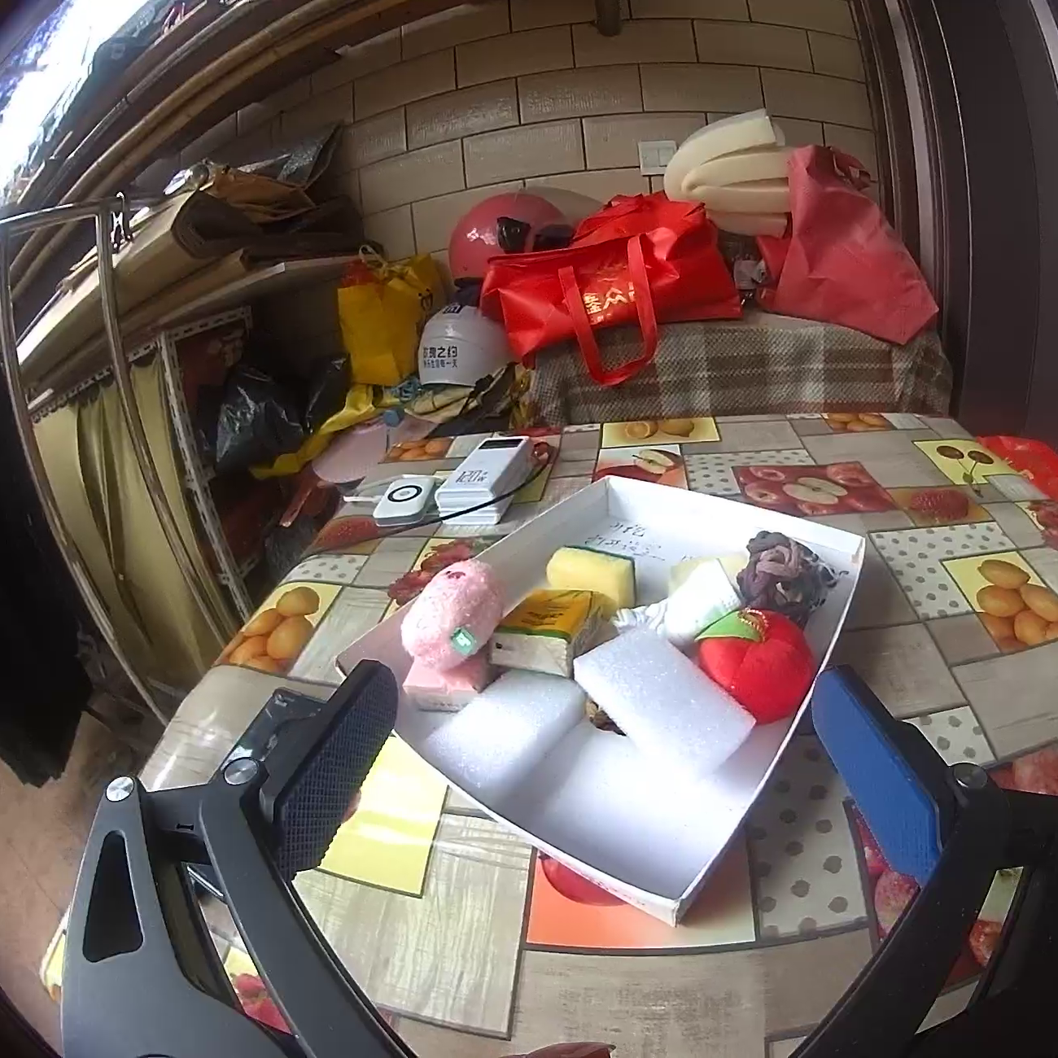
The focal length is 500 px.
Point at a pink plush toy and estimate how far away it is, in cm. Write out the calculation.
Pixel: (449, 622)
Edges: (423, 590), (489, 640)
Size in pixels = √((489 − 423)² + (640 − 590)²) = 83 px
True size ≈ 4.7 cm
Depth = focal length × true size ÷ size in pixels = 500 × 4.7 ÷ 83 = 28.3 cm
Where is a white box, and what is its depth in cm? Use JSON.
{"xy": [640, 832], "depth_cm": 21.4}
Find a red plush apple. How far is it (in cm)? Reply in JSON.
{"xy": [757, 655], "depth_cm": 24.9}
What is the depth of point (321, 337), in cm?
101.7
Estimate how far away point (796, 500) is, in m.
0.480
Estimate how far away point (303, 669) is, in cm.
32.6
